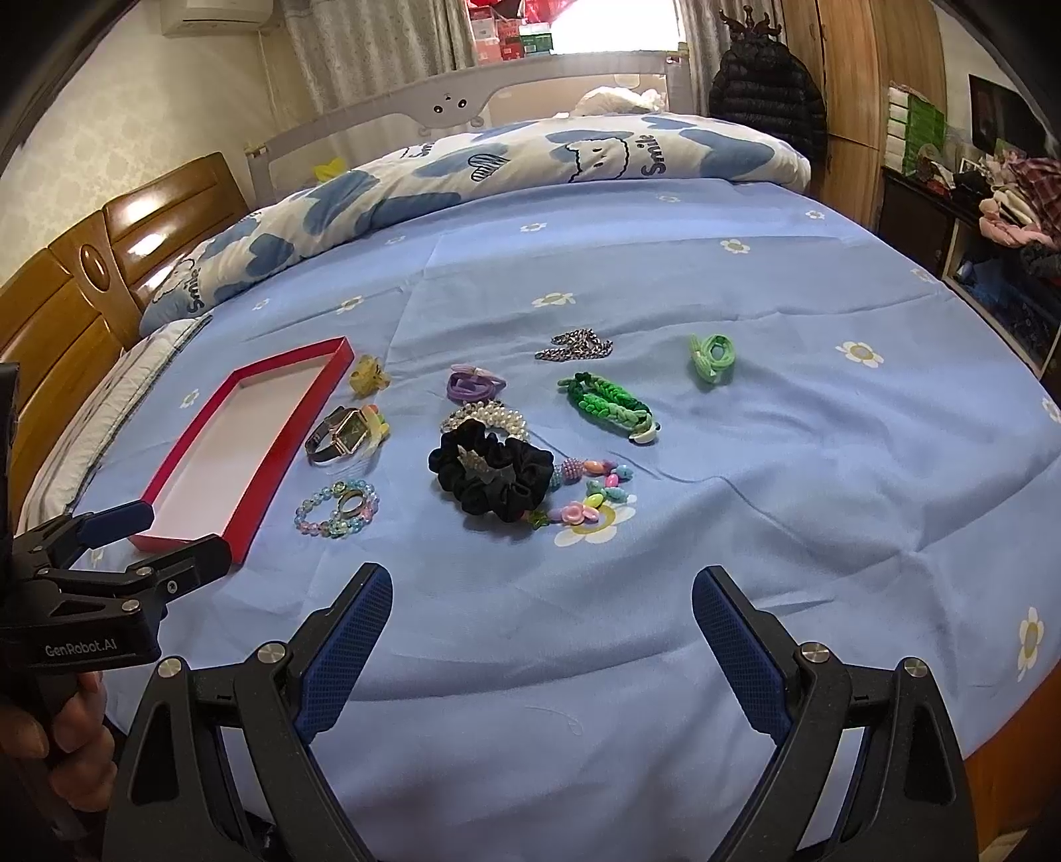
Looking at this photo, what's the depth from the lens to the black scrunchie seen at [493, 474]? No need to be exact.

Approx. 25 centimeters.

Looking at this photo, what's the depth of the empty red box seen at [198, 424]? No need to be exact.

Approx. 38 centimeters.

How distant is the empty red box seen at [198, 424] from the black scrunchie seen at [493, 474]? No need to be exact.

Approx. 42 centimeters.

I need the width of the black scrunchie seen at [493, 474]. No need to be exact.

Approx. 5 centimeters.

